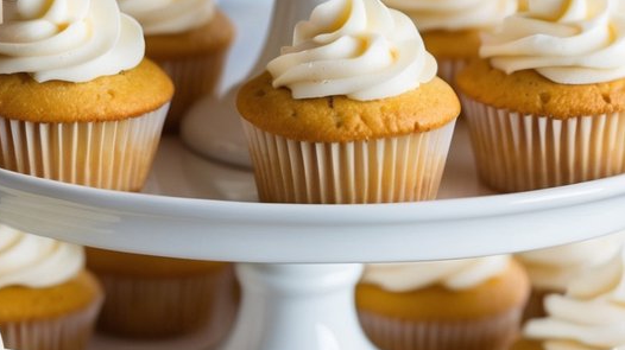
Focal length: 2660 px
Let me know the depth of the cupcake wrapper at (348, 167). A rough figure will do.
0.84 meters
